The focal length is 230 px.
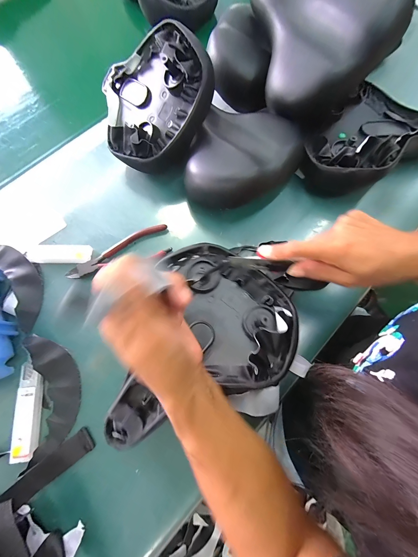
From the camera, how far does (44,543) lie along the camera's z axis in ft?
0.778

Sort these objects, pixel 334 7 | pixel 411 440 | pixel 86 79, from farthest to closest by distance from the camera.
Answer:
pixel 86 79 → pixel 334 7 → pixel 411 440

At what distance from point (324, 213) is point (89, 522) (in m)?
0.531

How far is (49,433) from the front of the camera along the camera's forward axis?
27.4 cm

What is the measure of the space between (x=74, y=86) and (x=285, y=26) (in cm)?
83.1

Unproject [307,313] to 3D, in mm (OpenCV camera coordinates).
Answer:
(147, 52, 337)

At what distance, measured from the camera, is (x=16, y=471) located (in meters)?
0.259

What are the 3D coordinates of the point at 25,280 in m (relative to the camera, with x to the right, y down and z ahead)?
(-0.262, 0.002, 0.324)

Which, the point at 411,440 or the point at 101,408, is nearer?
the point at 411,440

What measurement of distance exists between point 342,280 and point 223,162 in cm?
21.7

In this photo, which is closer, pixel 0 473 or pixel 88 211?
pixel 0 473

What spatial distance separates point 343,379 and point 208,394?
0.365ft

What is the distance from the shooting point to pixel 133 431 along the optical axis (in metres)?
0.238

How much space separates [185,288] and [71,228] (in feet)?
0.911

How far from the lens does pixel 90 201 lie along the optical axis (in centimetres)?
37.2

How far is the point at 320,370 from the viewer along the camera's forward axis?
203mm

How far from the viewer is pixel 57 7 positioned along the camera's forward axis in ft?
2.156

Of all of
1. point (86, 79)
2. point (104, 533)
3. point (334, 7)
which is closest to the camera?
point (104, 533)

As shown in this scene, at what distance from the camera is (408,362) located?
170 millimetres

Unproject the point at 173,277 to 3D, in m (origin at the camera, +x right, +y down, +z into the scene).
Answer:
(-0.029, -0.001, 0.186)

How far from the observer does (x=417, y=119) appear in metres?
0.363

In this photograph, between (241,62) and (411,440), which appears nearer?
(411,440)

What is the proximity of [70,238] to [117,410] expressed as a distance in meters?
0.261
